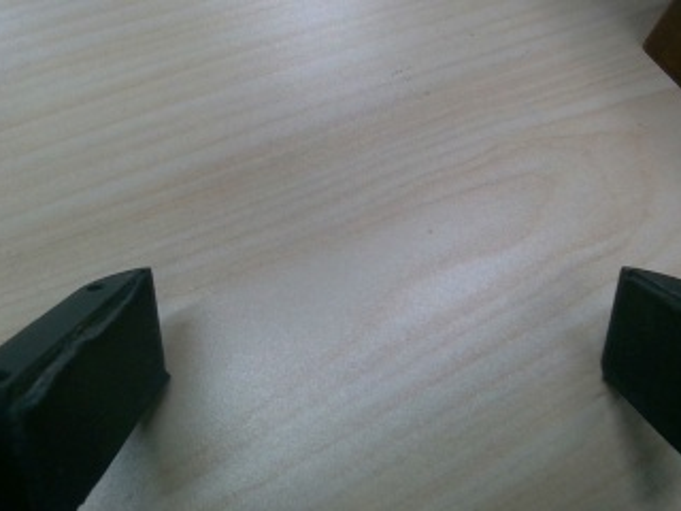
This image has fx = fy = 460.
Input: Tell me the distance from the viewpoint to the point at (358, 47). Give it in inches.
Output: Around 5.6 in
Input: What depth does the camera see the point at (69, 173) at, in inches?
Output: Around 4.7 in
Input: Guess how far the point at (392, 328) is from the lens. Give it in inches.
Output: Around 4.1 in
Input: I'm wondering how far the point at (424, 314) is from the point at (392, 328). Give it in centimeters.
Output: Around 0.8 cm
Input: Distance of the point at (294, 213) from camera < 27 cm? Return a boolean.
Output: True
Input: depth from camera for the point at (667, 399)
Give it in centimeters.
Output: Around 7.4 cm
